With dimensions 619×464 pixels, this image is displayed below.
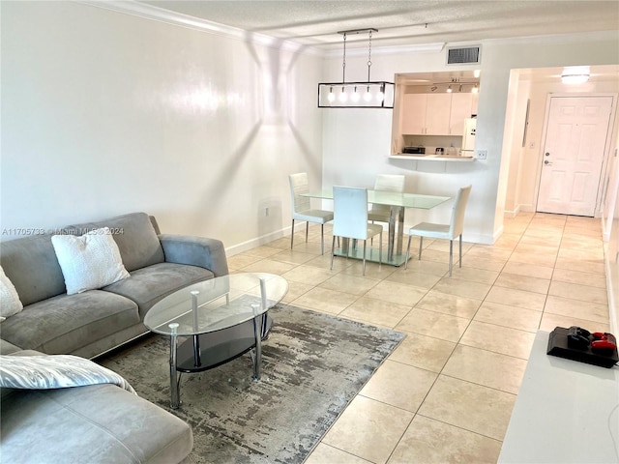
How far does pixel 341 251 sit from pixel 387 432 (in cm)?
299

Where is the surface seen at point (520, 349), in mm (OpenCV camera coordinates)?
(1454, 808, 2930)

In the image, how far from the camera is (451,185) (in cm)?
561

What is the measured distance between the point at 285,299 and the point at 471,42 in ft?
12.3

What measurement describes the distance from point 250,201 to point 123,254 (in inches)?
83.0

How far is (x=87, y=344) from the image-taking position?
100.0 inches

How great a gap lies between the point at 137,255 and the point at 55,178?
0.82 metres

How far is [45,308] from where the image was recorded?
8.38 feet

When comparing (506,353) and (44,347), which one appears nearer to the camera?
(44,347)

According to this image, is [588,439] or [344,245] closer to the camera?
[588,439]

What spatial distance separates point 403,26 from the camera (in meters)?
4.26

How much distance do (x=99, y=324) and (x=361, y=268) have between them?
2757 mm

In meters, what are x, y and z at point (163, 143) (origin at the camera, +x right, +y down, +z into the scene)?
(-1.36, -0.82, 3.97)

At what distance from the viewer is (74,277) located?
9.30 feet

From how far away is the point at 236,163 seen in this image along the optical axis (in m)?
4.85

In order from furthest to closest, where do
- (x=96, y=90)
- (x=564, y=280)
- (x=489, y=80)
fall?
(x=489, y=80), (x=564, y=280), (x=96, y=90)

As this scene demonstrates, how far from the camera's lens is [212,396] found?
7.91 ft

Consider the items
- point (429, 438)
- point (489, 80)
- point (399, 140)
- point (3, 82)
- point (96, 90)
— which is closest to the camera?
point (429, 438)

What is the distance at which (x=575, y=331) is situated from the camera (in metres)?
1.63

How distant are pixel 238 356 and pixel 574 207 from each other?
23.0 feet

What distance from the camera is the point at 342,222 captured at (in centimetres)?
446

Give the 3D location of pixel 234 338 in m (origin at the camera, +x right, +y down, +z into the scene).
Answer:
(-0.47, 0.67, 2.66)

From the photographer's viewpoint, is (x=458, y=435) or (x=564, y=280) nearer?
(x=458, y=435)
